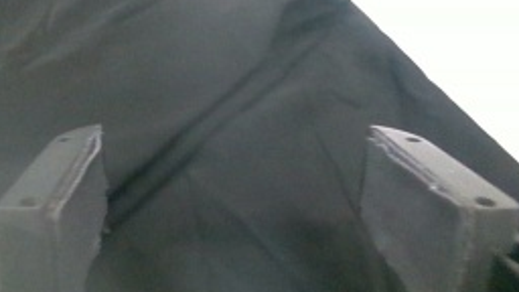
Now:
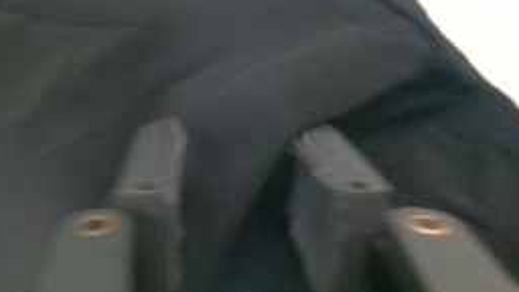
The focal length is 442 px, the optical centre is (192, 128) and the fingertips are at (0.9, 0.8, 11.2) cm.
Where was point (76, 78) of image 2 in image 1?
[54, 20]
